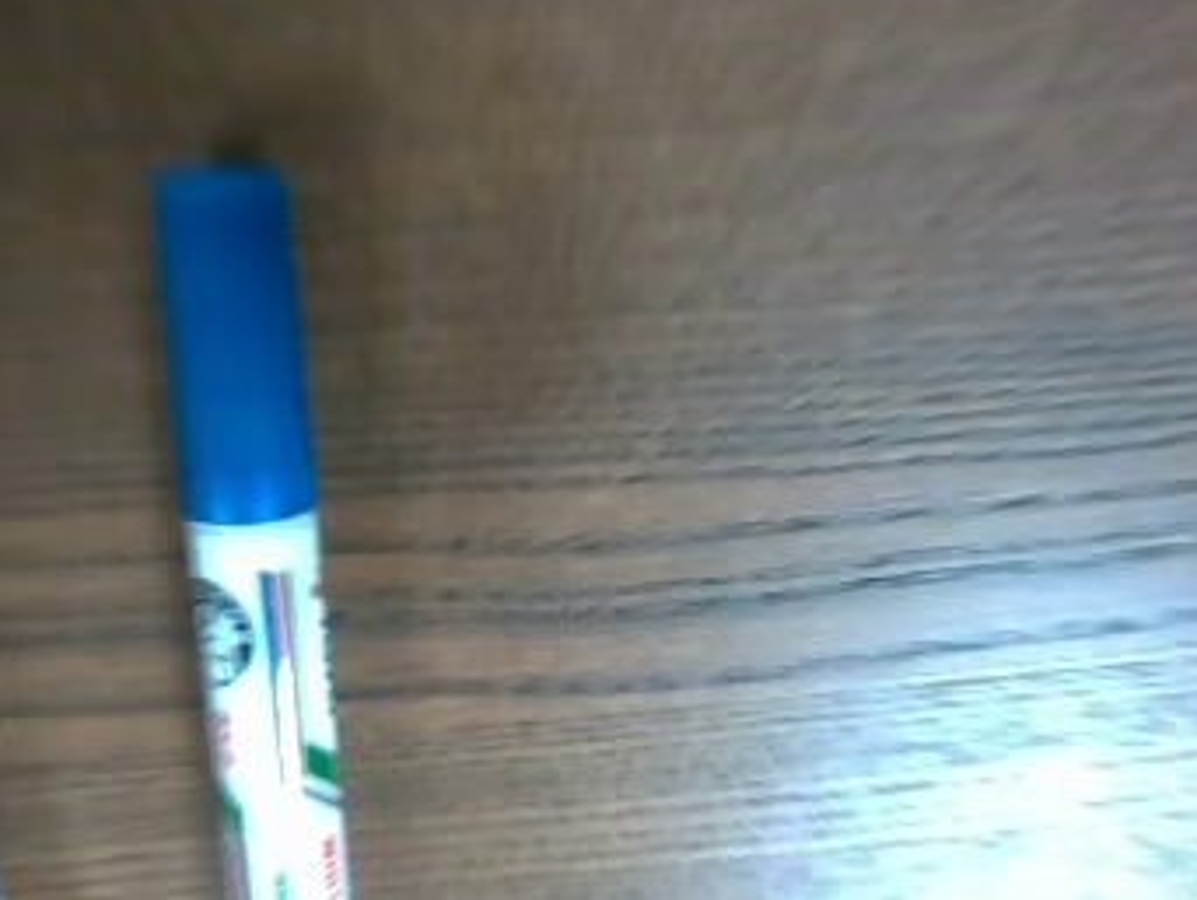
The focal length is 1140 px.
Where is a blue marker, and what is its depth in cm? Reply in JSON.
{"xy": [218, 201], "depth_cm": 12.3}
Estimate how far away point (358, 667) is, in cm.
15.3
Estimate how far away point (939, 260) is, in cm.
13.9
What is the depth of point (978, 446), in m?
0.146
